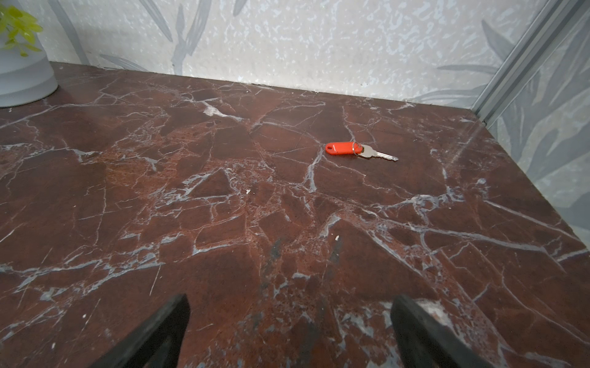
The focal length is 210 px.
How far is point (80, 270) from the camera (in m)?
0.166
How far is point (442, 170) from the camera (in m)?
0.264
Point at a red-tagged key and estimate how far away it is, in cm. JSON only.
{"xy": [336, 147], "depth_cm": 27.5}
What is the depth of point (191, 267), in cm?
17.2
